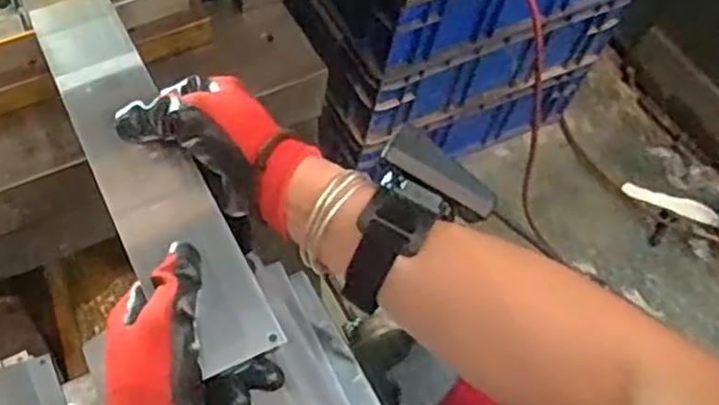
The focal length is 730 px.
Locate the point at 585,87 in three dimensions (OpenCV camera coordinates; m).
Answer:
(0.434, -0.234, 1.528)

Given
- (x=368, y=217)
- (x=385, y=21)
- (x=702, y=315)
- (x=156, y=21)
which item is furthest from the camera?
(x=702, y=315)

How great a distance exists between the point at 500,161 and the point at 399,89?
0.40 metres

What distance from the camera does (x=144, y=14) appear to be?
0.54 m

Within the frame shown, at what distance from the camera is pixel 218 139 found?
42.4 cm

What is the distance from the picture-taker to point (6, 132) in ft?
1.68

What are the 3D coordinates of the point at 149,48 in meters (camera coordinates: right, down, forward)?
(-0.168, -0.123, 0.552)

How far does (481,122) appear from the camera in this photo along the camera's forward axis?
1.31m

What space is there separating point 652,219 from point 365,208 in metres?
1.09

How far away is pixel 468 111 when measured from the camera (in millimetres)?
1259

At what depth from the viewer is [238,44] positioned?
23.59 inches

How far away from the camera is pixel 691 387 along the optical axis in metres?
0.35

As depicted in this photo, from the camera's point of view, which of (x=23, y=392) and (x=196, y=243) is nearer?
(x=196, y=243)

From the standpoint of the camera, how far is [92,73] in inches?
18.70

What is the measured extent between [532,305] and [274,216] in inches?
5.83

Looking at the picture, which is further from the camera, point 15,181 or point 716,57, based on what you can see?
point 716,57

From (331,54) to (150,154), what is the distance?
2.377ft

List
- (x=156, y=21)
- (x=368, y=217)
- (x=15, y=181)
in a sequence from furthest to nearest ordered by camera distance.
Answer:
(x=156, y=21) > (x=15, y=181) > (x=368, y=217)

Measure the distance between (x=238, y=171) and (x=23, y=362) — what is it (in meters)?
0.29

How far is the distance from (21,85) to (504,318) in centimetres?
37.5

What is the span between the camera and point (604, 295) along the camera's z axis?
37.3cm

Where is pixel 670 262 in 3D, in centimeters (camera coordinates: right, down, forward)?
(50.3, 9.2, 134.6)

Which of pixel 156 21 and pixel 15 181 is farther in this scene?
pixel 156 21
